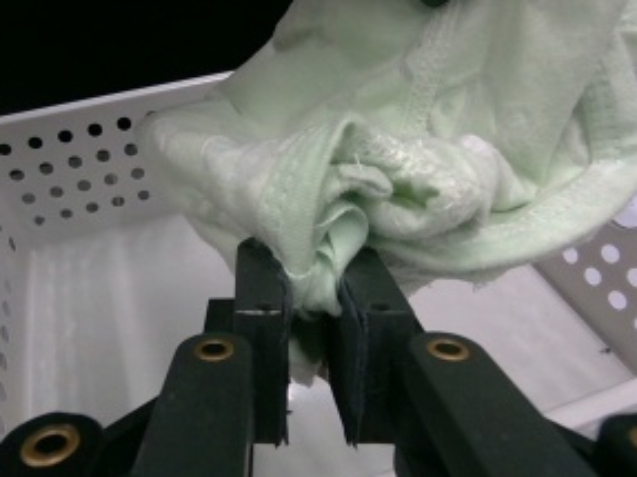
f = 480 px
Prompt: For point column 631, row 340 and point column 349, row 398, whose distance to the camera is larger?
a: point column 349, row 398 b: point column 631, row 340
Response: b

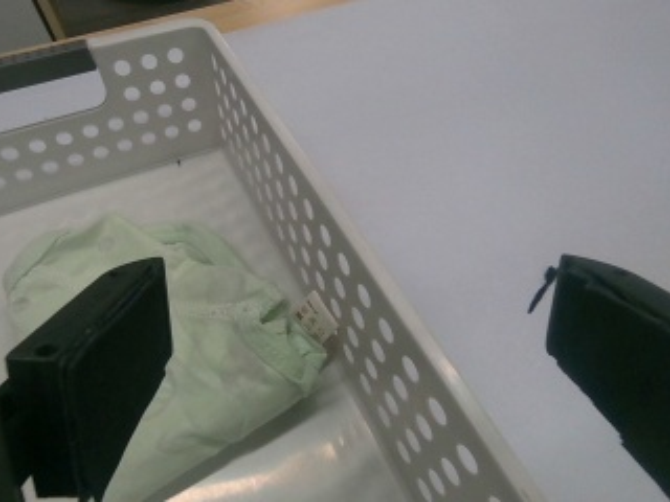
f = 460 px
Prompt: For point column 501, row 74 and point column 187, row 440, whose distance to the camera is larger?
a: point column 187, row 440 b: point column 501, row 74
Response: b

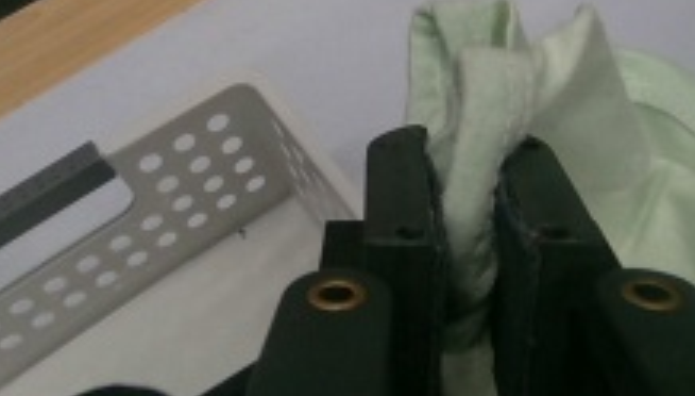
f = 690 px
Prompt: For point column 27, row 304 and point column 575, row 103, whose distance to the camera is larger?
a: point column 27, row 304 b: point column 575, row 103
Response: a

